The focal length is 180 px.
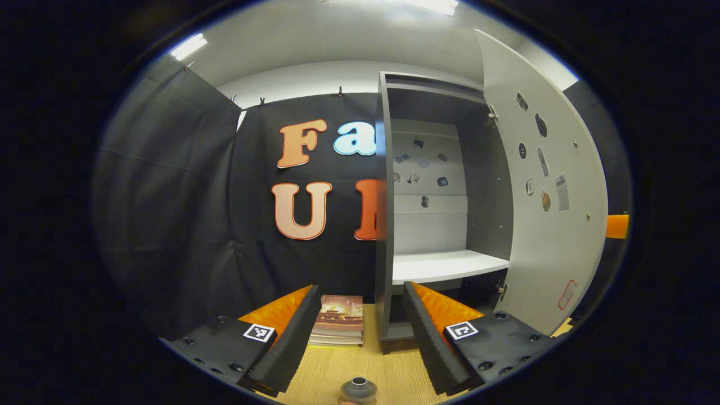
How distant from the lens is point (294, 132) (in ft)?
3.050

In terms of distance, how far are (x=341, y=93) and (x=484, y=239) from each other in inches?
47.99

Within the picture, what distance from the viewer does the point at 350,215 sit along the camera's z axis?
2.780ft

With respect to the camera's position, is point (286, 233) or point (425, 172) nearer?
point (425, 172)

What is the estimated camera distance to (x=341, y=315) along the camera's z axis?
0.499 m

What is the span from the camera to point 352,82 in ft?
3.264

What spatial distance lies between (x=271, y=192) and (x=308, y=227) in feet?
1.009

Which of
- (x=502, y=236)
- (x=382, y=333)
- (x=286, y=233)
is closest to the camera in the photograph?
(x=382, y=333)

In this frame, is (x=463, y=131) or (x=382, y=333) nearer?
(x=382, y=333)

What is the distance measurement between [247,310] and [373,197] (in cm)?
107.0

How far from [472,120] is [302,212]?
917 mm

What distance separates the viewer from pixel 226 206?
83.8cm

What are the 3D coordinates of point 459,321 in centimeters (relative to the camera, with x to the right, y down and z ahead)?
(6.1, 7.9, 7.3)

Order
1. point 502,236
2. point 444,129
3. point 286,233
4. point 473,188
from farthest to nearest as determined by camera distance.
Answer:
point 286,233 > point 444,129 > point 473,188 > point 502,236

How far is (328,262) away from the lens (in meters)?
0.830

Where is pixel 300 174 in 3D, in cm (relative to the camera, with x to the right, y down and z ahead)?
(-30.5, -18.5, 89.8)

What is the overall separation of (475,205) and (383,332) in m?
0.594

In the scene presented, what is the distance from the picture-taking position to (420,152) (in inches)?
27.33

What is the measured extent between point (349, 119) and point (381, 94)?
1.954 feet

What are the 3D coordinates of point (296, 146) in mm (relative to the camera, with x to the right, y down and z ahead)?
(-345, -378, 921)

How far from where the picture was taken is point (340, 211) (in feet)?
2.799

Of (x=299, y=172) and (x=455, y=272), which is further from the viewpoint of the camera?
(x=299, y=172)

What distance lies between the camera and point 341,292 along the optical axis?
81.6 cm
